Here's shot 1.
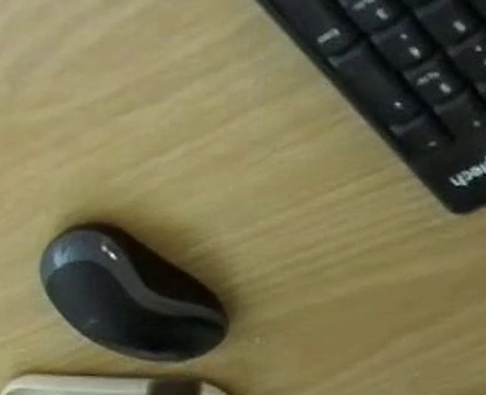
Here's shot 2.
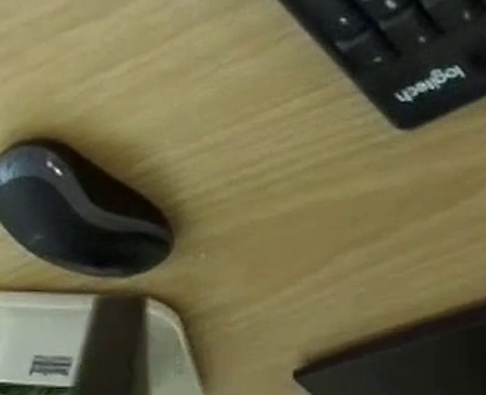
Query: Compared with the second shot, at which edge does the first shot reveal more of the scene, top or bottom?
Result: Top
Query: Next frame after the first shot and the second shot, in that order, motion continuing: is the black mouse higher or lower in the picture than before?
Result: Higher
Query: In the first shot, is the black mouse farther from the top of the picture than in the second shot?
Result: Yes
